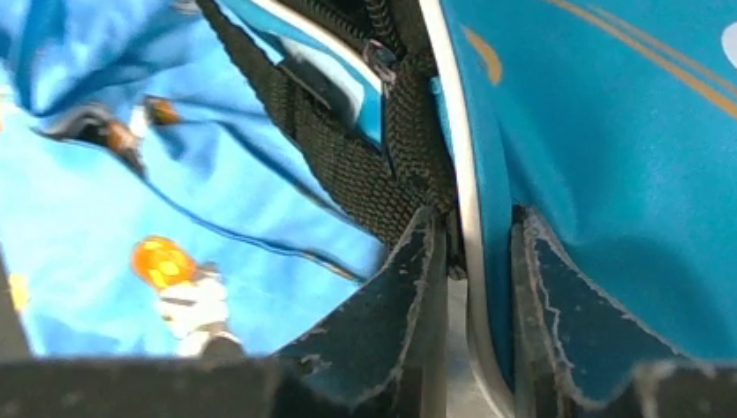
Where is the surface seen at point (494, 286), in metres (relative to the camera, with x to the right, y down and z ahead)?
(0.021, 0.013, 0.125)

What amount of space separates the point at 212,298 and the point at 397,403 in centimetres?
30.6

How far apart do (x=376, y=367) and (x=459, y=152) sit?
0.182 feet

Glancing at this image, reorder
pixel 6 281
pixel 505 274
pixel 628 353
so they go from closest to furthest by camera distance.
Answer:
pixel 628 353
pixel 505 274
pixel 6 281

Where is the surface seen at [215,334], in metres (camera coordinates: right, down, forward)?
(-0.066, 0.055, 0.367)

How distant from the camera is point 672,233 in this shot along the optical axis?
0.139 meters

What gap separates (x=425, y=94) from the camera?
13.0 cm

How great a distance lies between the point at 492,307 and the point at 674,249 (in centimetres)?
4.0

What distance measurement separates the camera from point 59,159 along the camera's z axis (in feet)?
1.247

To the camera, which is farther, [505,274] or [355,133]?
[355,133]

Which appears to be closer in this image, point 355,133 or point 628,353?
point 628,353

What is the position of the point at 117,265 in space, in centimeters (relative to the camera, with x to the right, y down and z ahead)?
(-11.0, 2.4, 36.8)

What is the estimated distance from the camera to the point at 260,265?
1.111 feet

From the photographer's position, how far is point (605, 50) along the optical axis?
0.154m

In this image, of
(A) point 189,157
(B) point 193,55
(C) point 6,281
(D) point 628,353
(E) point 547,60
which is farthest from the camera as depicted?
(C) point 6,281

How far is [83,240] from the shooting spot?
0.377m

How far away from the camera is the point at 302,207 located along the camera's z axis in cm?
32.0

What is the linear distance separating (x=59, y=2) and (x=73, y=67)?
0.049 metres

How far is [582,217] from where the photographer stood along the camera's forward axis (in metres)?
0.141

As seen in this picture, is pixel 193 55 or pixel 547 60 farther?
pixel 193 55

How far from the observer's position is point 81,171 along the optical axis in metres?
0.369

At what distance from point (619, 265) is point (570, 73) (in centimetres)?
4.1
